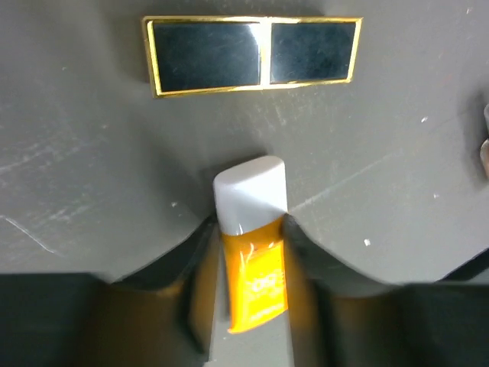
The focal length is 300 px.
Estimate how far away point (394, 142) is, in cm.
17.2
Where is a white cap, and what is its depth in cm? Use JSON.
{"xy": [250, 190], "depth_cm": 12.7}
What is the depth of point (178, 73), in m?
0.089
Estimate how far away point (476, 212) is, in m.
0.251
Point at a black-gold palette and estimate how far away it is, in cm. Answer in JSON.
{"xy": [197, 53], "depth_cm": 8.8}
